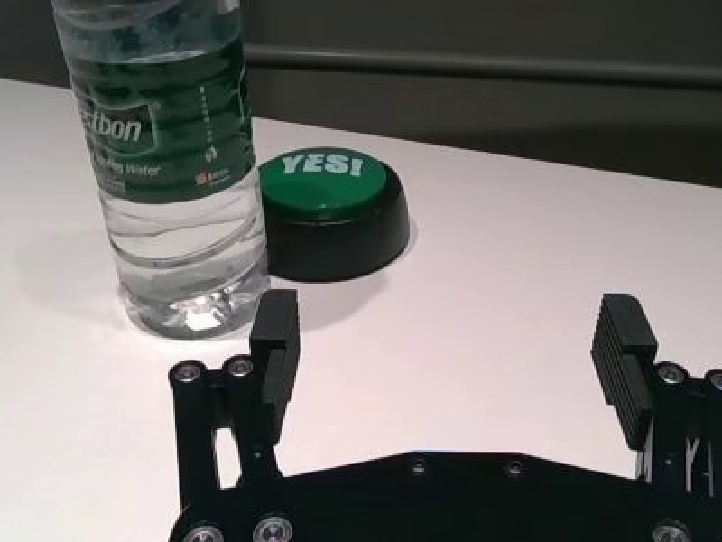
From where the camera is, is pixel x=103, y=255 the more distant one compared to pixel x=661, y=400? Answer: Yes.
the depth at pixel x=610, y=159? Answer: 90.5 centimetres.
What's farther from the viewpoint: pixel x=408, y=512 or pixel x=681, y=212? Answer: Pixel x=681, y=212.
distance from camera to pixel x=365, y=403? Answer: 27.5 centimetres.
